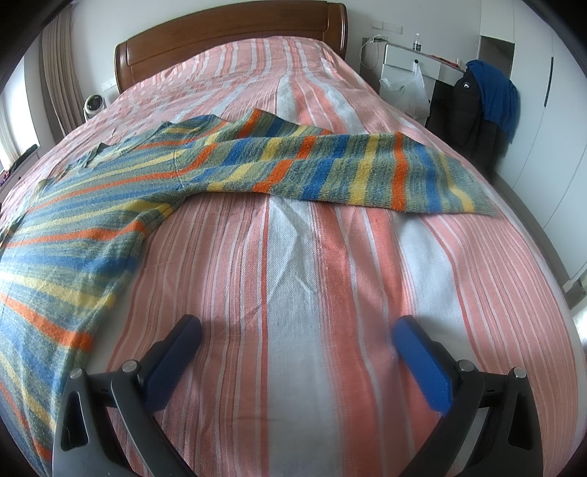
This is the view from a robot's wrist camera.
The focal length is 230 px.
Of the plastic bag at 411,92 and the point at 247,381, the shallower in depth is the point at 247,381.
The 3D distance between the plastic bag at 411,92 and the point at 410,73 comes to thirteen centimetres.
Measured from the camera, the closer of the point at 184,87 and the point at 186,381 is the point at 186,381.
The point at 287,236 appears at a camera distance of fourteen centimetres.
Comparing how far the point at 381,283 and the point at 410,73 are from the camera, the nearer is the point at 381,283.
The point at 186,381 and the point at 184,87 are one hundred four centimetres apart.
